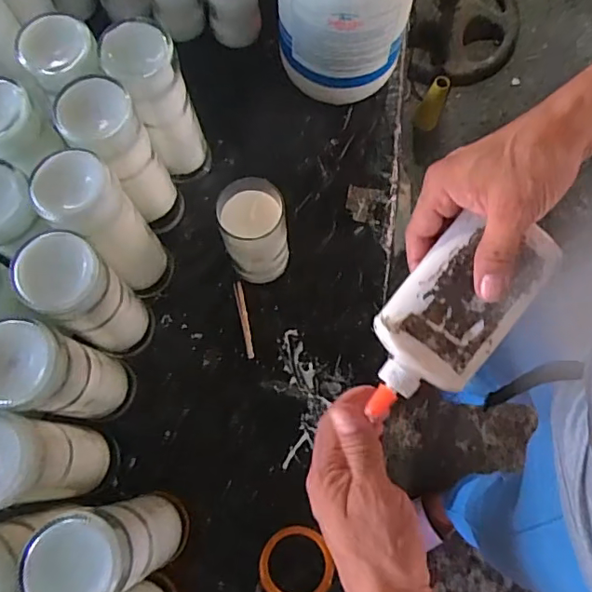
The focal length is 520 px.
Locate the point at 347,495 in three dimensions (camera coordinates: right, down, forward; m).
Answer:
(0.031, 0.122, 0.314)

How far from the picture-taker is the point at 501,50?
147.1 centimetres

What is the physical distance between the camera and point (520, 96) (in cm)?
146.7

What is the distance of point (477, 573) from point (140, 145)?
3.646ft

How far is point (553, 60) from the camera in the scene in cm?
147.5

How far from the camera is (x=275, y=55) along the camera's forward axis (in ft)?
2.29

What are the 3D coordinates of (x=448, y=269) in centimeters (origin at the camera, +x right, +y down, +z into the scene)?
(10.5, -1.8, 35.4)

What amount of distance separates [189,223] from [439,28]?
1.18 meters

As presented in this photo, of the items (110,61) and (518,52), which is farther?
(518,52)

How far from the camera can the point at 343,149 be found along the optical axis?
25.81 inches

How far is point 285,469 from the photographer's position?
1.789 feet

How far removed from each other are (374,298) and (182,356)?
0.755ft

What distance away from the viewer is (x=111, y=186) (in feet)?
1.43

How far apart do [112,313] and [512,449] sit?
106.7 centimetres

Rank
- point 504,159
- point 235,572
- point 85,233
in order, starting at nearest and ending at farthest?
1. point 504,159
2. point 85,233
3. point 235,572

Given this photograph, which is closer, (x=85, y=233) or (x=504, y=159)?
(x=504, y=159)

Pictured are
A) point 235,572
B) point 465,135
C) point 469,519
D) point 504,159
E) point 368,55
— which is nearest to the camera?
point 504,159

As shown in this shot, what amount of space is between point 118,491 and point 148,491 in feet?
0.10

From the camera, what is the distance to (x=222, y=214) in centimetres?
50.8

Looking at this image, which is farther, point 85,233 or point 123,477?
point 123,477

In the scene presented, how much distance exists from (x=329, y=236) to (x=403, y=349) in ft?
0.96

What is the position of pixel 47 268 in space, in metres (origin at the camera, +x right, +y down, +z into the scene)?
(-0.191, -0.021, 0.395)

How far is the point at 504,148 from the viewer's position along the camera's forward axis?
32.7cm
